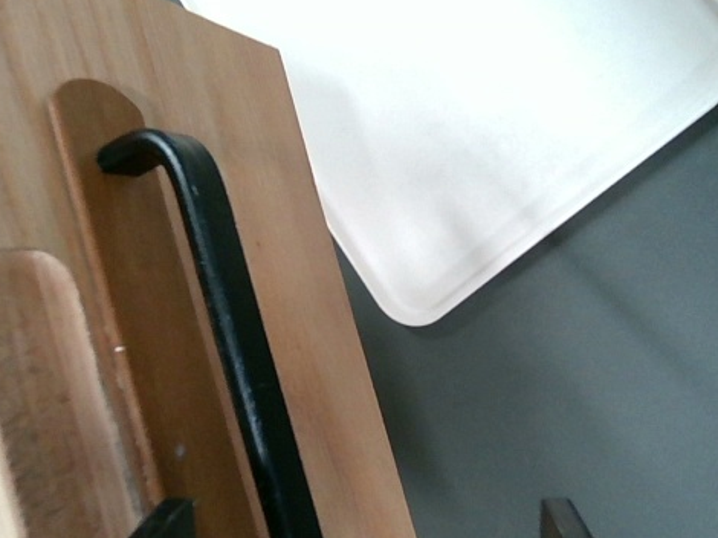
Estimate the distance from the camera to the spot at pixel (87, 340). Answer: around 142 millimeters
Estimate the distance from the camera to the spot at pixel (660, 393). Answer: around 339 millimeters
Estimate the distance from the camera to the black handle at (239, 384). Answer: around 143 millimeters
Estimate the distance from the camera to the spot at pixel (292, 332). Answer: around 210 millimeters
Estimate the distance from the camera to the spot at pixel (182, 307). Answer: around 166 millimeters
